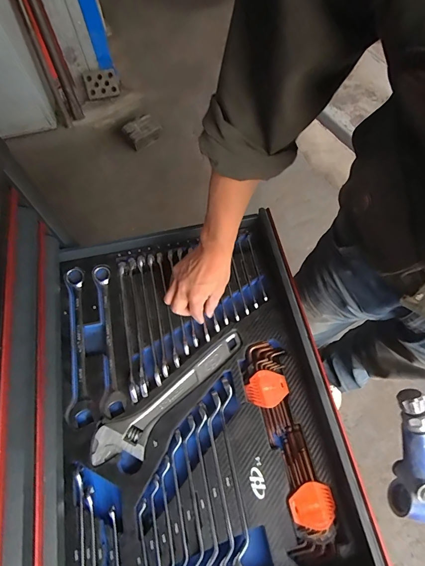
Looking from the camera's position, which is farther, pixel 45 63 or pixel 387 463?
pixel 45 63

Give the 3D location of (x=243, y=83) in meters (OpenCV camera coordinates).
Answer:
(0.031, -0.201, 0.335)

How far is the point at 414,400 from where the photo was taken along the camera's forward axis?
0.647 ft

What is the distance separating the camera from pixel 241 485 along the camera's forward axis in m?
0.486

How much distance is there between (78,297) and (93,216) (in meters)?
1.020

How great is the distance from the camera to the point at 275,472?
0.494 meters

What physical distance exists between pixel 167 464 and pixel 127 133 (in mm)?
1535

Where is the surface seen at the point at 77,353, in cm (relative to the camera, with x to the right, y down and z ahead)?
(-23.0, 12.1, 56.6)

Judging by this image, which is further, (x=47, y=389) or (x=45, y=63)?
(x=45, y=63)

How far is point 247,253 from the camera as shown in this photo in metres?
0.636

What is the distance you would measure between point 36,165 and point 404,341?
61.46 inches

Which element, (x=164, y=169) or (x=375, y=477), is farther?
(x=164, y=169)

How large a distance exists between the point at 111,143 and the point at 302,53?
154.3cm

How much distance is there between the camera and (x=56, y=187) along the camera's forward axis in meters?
1.491

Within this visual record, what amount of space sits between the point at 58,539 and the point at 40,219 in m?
0.452

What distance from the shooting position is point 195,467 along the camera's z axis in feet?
1.626

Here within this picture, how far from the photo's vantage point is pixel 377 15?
0.647 ft

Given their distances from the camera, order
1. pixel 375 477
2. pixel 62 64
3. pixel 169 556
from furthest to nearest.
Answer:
1. pixel 62 64
2. pixel 375 477
3. pixel 169 556

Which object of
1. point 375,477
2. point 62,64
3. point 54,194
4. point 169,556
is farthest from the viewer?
point 62,64

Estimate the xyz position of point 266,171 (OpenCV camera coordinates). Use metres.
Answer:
(0.067, -0.137, 0.410)

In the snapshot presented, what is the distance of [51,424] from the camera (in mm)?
463

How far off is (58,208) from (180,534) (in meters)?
1.384

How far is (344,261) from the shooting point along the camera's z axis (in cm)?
51.0
